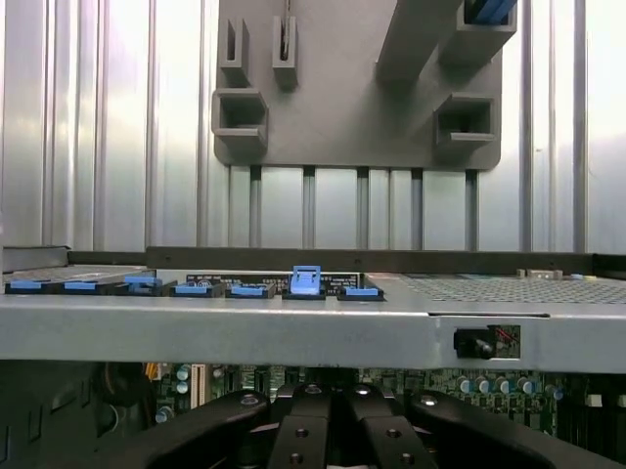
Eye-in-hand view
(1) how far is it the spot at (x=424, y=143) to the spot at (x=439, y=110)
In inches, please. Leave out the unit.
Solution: 1.0
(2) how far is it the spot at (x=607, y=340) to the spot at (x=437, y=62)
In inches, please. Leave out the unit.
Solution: 9.0
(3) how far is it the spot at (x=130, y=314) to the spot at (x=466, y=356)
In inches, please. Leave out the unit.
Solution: 4.0
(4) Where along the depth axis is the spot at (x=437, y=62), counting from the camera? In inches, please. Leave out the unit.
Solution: 10.9
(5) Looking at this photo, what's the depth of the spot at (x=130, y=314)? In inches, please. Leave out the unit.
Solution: 4.5
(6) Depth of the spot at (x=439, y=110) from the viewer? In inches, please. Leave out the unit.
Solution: 10.4
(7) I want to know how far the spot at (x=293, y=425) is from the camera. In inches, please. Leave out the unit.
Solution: 3.4
